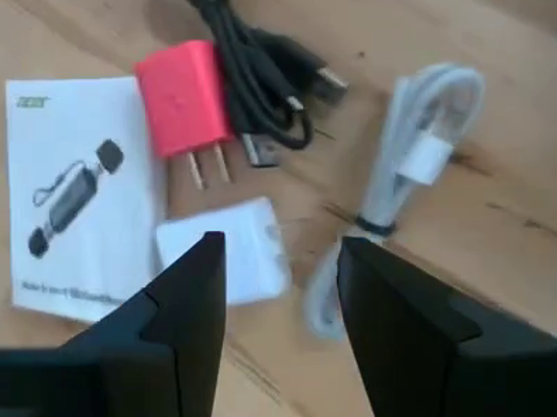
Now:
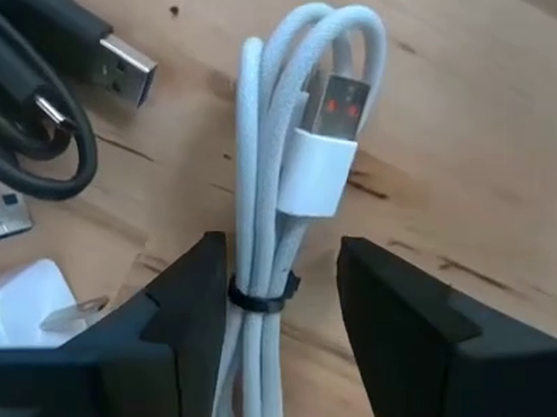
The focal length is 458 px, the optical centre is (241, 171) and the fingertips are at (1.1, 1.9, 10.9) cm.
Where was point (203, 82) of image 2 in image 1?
[374, 97]
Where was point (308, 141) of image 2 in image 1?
[424, 139]
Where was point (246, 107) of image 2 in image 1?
[392, 116]
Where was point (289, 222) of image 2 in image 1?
[403, 183]
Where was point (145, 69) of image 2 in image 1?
[347, 85]
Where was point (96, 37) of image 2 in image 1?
[315, 68]
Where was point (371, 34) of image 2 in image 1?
[474, 85]
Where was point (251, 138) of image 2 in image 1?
[391, 134]
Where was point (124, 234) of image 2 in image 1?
[314, 187]
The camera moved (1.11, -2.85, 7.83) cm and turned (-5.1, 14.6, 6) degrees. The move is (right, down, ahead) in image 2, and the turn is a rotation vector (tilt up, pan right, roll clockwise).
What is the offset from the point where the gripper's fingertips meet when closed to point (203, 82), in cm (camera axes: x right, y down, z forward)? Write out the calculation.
Same point in image 1: (374, 97)
Lens distortion: small
Corrected for the turn = (374, 97) rotated by (5.1, -14.6, -6) degrees = (245, 51)
Shift in x = 245 - 203 = 42 px
Pixels from centre = 245 - 241 = 4 px
Depth = (focal length * move right - pixels from centre * move ahead) / shift = (458 * 1.11 - 4 * 7.83) / 42 = (508.38 - 31.32) / 42 = 477.06 / 42 = 11.4 cm
Right of the camera = (x - centre x) * depth / focal length = (203 - 241) * 11.4 / 458 = -0.9 cm
Down from the camera = (y - centre y) * depth / focal length = (82 - 171) * 11.4 / 458 = -2.2 cm
From the fingertips = (right, down, depth) - fingertips = (-0.9, -2.2, 11.4) - (1.1, 1.9, 10.9) = (-2.0, -4.1, 0.5) cm
If I closed now, would that point be between the fingertips? no
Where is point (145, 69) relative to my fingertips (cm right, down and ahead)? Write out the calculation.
Same point in image 1: (347, 85)
Lens distortion: small
Corrected for the turn = (347, 85) rotated by (5.1, -14.6, -6) degrees = (218, 40)
Shift in x = 218 - 145 = 73 px
Pixels from centre = 218 - 241 = -23 px
Depth = (focal length * move right - pixels from centre * move ahead) / shift = (458 * 1.11 - (-23) * 7.83) / 73 = (508.38 - (-180.09)) / 73 = 688.47 / 73 = 9.4 cm
Right of the camera = (x - centre x) * depth / focal length = (145 - 241) * 9.4 / 458 = -2.0 cm
Down from the camera = (y - centre y) * depth / focal length = (69 - 171) * 9.4 / 458 = -2.1 cm
From the fingertips = (right, down, depth) - fingertips = (-2.0, -2.1, 9.4) - (1.1, 1.9, 10.9) = (-3.1, -4.0, -1.5) cm
If I closed now, would that point be between the fingertips? no
